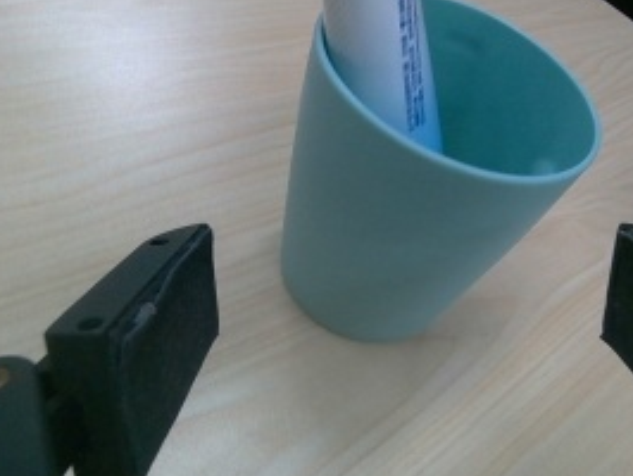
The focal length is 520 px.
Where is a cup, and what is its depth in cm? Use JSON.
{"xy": [415, 184], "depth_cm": 12.4}
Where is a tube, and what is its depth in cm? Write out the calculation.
Pixel: (386, 29)
Edge pixels: (327, 50), (426, 35)
Size in pixels = sqrt((426 - 327)**2 + (50 - 35)**2) = 100 px
Real size ~ 2.5 cm
Depth = focal length * real size / size in pixels = 520 * 2.5 / 100 = 13.0 cm
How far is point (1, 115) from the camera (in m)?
0.214
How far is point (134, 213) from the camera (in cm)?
20.4
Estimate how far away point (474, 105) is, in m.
0.194
